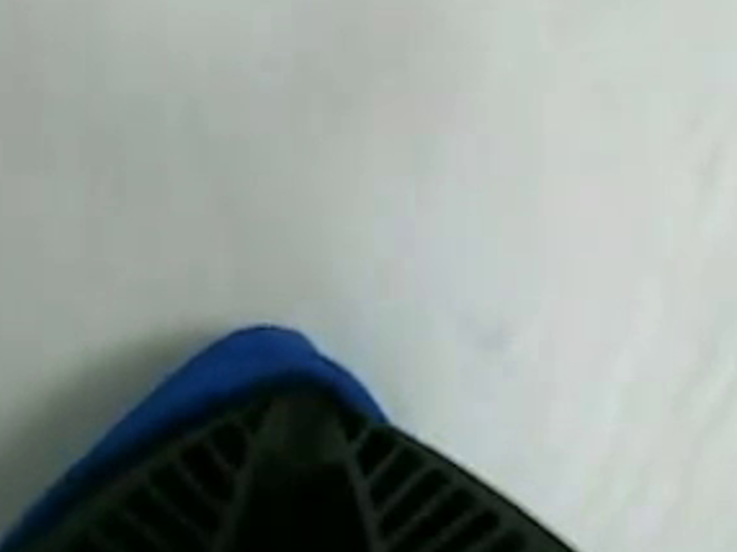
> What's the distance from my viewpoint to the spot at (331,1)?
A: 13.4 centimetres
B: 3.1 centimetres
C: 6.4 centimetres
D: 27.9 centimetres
A
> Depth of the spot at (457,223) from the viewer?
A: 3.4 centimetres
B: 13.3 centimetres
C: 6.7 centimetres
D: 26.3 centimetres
B
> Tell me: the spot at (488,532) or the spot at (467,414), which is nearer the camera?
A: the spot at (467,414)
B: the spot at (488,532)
B
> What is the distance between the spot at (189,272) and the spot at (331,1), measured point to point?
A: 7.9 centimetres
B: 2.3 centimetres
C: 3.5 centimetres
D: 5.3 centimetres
C
